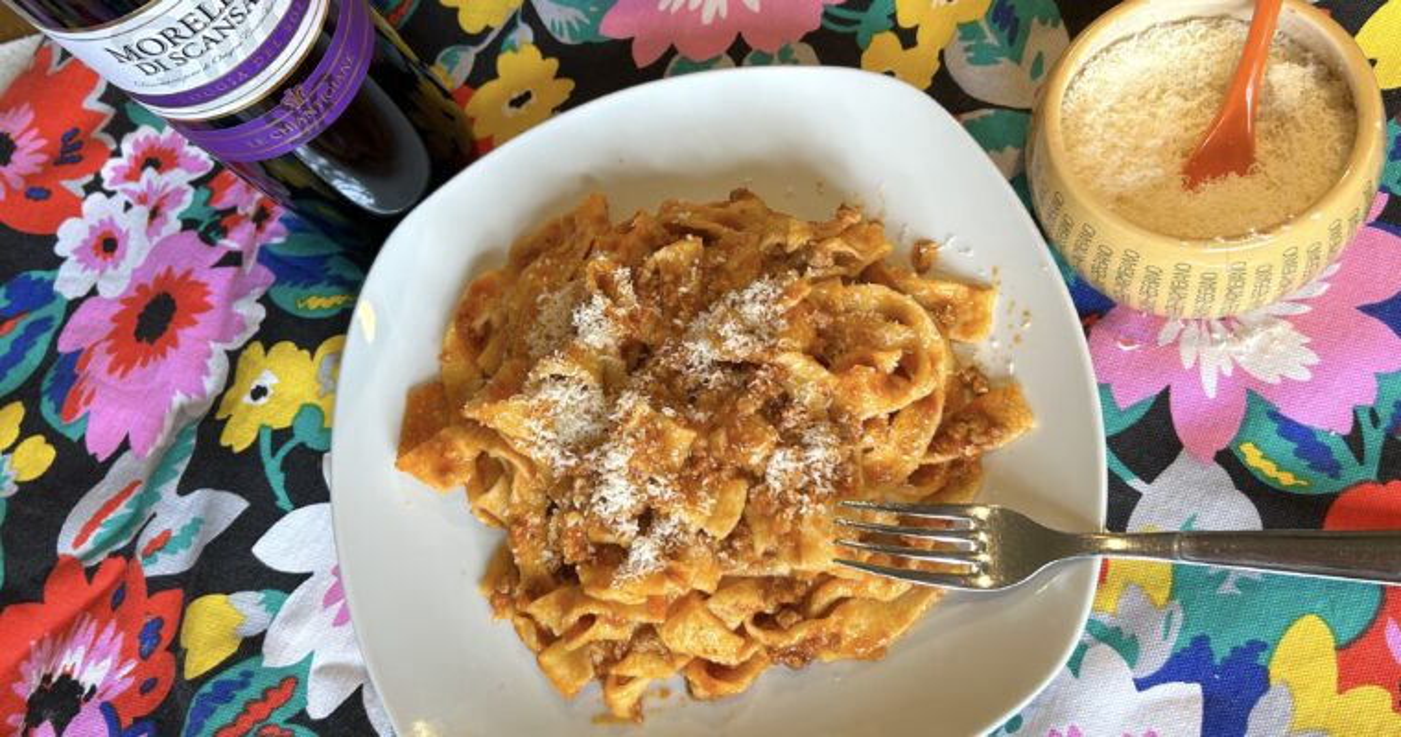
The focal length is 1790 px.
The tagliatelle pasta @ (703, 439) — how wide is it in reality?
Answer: Roughly 19.0 cm
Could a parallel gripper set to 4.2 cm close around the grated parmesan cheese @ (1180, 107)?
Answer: No
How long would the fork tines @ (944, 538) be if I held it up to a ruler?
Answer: Roughly 4.4 cm
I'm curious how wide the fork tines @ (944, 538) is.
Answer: Roughly 2.3 cm
